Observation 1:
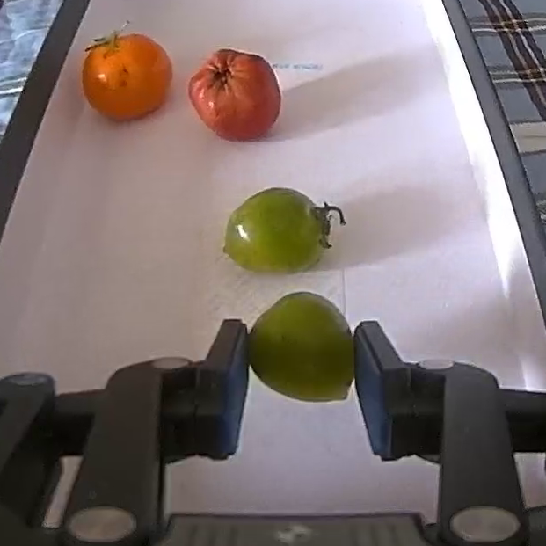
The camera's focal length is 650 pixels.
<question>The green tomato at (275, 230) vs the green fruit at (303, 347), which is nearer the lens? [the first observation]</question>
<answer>green fruit</answer>
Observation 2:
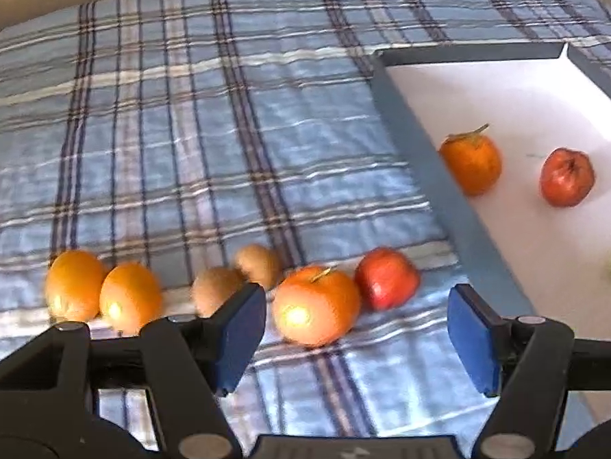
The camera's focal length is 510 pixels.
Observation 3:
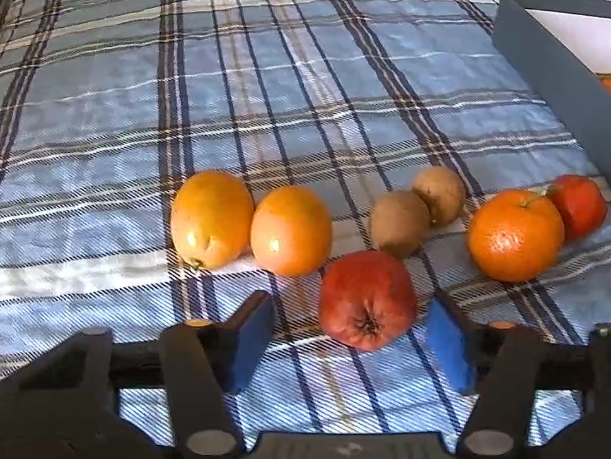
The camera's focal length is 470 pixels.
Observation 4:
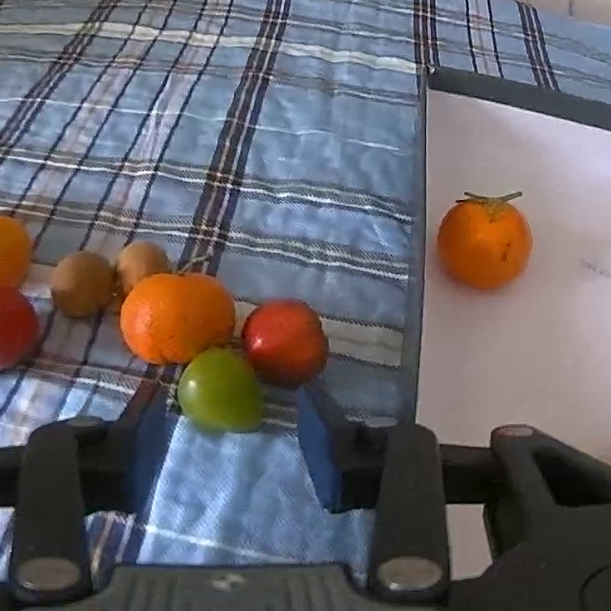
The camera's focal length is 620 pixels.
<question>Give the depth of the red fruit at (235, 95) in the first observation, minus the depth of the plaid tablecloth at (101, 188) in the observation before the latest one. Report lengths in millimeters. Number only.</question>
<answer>39</answer>
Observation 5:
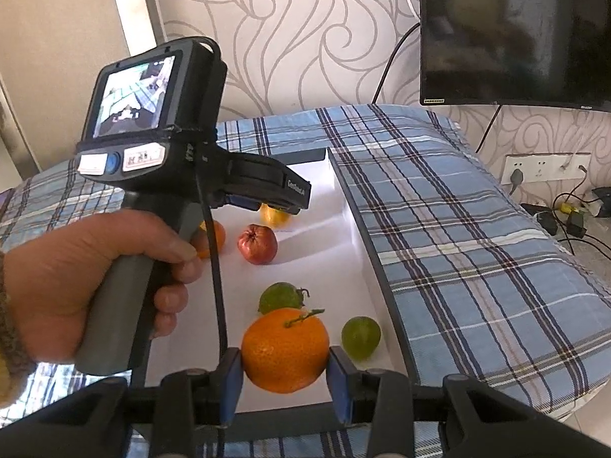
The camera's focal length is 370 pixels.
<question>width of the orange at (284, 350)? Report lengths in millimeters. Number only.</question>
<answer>32</answer>
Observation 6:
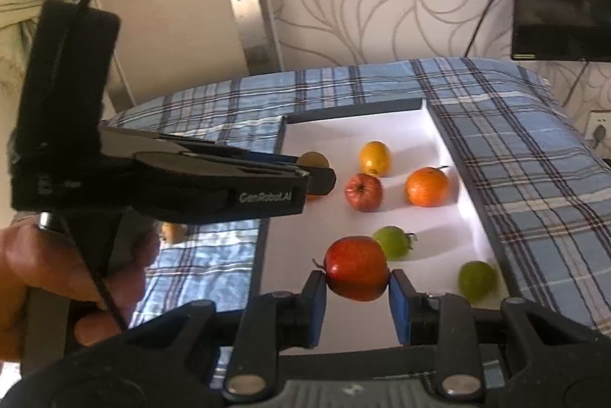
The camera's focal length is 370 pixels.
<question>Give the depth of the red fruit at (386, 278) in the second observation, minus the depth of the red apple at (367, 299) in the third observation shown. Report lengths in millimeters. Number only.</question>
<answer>89</answer>
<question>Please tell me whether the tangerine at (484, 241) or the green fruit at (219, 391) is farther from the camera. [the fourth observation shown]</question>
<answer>tangerine</answer>
